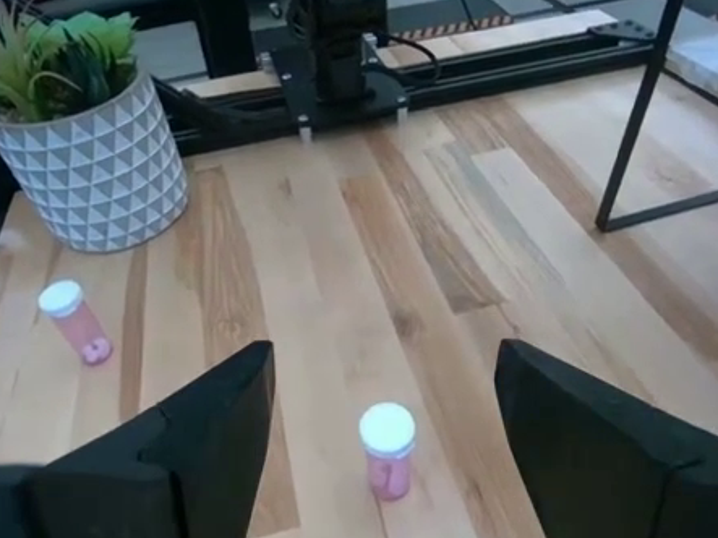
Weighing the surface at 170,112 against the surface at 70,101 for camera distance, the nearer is the surface at 70,101.
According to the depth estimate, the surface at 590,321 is 364 mm from the camera.
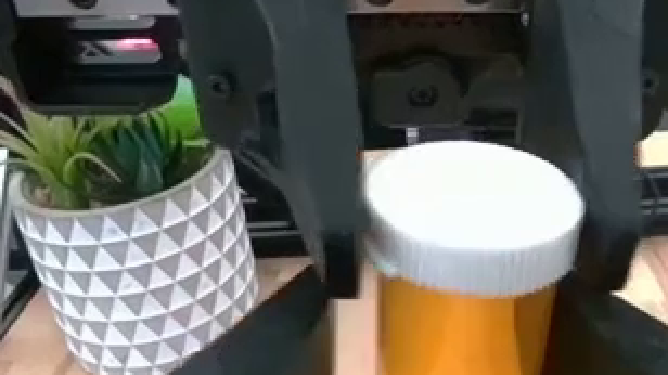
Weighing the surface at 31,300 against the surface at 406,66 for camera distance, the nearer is the surface at 406,66.
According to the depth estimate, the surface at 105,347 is 426 mm from the camera.
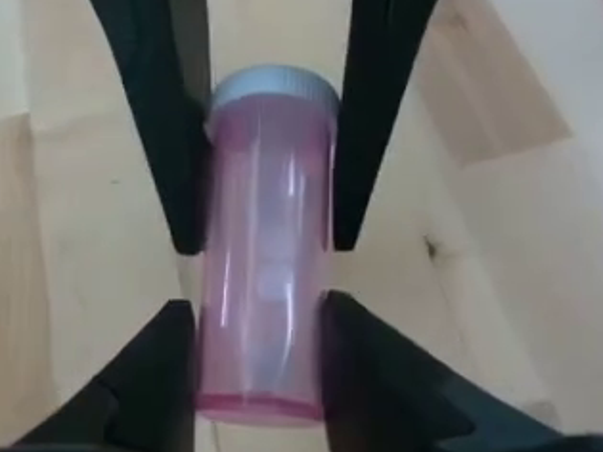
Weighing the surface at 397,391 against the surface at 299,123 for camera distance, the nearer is the surface at 397,391.
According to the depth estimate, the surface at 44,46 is 241 mm from the camera.
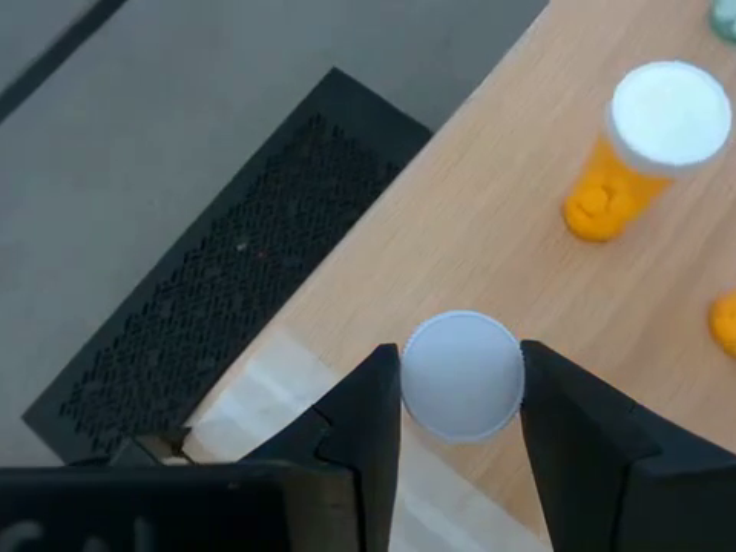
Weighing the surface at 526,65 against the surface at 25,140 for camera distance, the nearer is the surface at 526,65.
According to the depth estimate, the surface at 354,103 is 640 mm from the camera.
